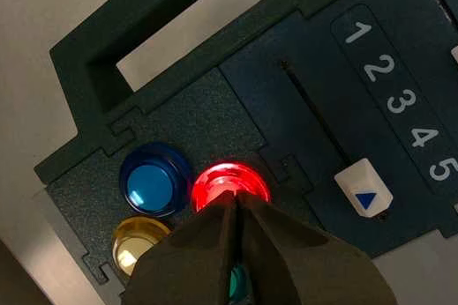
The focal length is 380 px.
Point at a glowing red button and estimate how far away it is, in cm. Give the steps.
Position in the image: (224, 182)
Endpoints: (191, 189), (263, 179)
Span in pixels = √((263 - 191)² + (189 - 179)²) = 73 px
Physical span ≈ 2.9 cm
Distance = focal length · physical span / span in pixels = 380 · 2.9 / 73 = 15.1 cm
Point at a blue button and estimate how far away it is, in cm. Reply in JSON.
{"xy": [151, 184], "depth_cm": 15.3}
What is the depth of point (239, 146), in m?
0.15
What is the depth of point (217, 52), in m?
0.15
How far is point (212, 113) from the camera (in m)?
0.15
